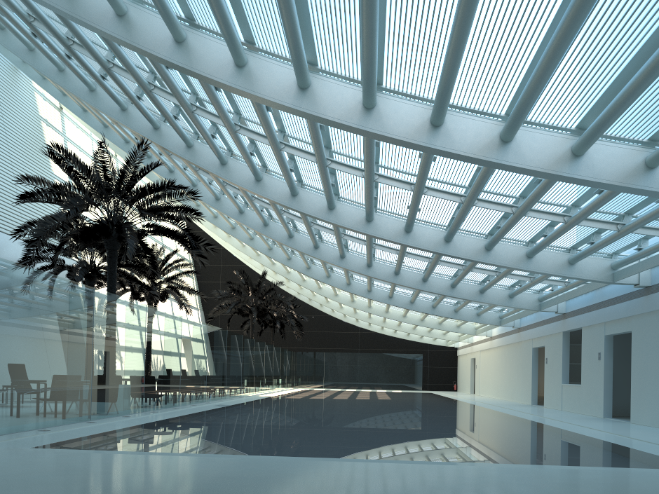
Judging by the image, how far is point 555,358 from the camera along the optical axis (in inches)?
822

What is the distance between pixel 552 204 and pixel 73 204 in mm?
10100

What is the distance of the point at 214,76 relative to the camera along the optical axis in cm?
919

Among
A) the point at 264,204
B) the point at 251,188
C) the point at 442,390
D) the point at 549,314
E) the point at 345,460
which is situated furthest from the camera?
the point at 442,390

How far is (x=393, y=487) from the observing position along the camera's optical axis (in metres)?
5.28

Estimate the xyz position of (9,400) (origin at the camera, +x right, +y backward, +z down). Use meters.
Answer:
(-4.90, -9.00, 2.31)

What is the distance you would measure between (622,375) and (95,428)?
47.5 feet

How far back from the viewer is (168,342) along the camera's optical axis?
53.9 ft

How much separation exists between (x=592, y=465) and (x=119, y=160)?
109 feet

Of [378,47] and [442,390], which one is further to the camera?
[442,390]

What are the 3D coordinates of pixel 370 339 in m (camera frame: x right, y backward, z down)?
(3.05, -44.92, 6.80)

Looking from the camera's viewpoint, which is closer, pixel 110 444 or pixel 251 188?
pixel 110 444

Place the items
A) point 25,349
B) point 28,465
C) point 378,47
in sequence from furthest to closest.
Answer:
point 25,349
point 378,47
point 28,465

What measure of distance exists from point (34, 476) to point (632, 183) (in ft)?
26.3

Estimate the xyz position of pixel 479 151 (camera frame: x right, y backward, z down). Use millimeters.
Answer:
(2030, -8709, -1260)

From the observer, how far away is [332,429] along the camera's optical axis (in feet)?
37.7

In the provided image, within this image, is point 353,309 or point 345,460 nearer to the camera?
point 345,460

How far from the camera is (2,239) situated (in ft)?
69.6

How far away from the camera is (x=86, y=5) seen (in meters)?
9.53

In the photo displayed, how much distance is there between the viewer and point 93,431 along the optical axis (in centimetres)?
996

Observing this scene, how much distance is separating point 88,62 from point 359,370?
107 ft

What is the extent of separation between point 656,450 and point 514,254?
630 cm

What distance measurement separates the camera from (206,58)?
9244 mm
